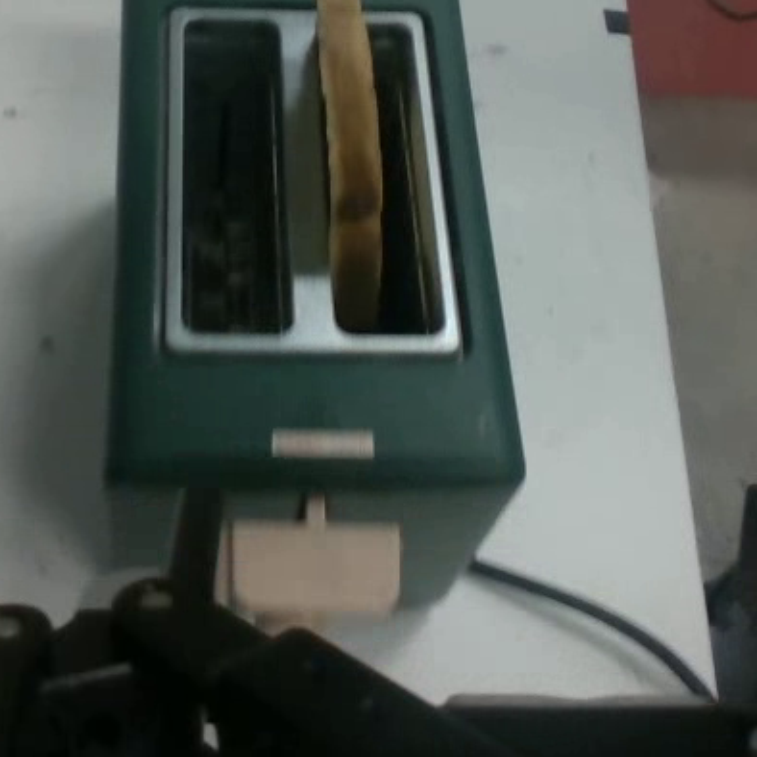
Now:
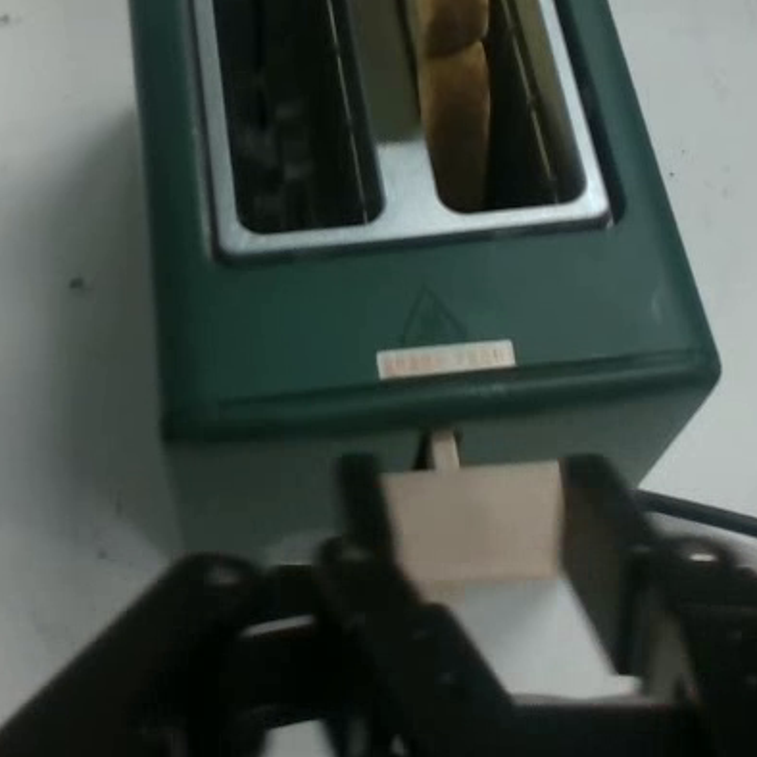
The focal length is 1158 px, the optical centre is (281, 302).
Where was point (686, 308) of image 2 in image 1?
[504, 427]
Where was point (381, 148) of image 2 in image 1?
[296, 280]
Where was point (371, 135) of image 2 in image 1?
[291, 268]
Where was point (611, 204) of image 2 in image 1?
[463, 343]
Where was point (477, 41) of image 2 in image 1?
[375, 213]
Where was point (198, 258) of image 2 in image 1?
[148, 348]
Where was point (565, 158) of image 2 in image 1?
[435, 303]
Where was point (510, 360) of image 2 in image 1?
[370, 448]
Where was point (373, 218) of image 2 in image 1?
[286, 329]
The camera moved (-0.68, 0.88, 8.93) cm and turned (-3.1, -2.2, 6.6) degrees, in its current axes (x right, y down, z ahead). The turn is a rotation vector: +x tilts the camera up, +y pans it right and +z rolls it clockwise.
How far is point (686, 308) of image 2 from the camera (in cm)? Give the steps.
Same point in image 1: (504, 427)
Lens distortion: small
With the camera's turn undone = (504, 427) rotated by (3.1, 2.2, -6.6) degrees = (559, 336)
Shift in x = 559 - 686 = -127 px
Pixels from centre = 559 - 281 = 278 px
Depth = (focal length × move right - pixels from centre × move ahead) / shift = (1158 × (-0.68) - 278 × 8.93) / (-127) = (-787.44 - 2482.54) / (-127) = -3269.98 / (-127) = 25.7 cm
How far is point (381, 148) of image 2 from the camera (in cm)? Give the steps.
Same point in image 1: (296, 280)
Lens distortion: small
With the camera's turn undone = (296, 280) rotated by (3.1, 2.2, -6.6) degrees = (334, 213)
Shift in y = 213 - 148 = 65 px
Pixels from centre = 213 - 302 = -89 px
Depth = (focal length × move down - pixels from centre × move ahead) / shift = (1158 × 0.88 - (-89) × 8.93) / 65 = (1019.04 - (-794.77)) / 65 = 1813.81 / 65 = 27.9 cm
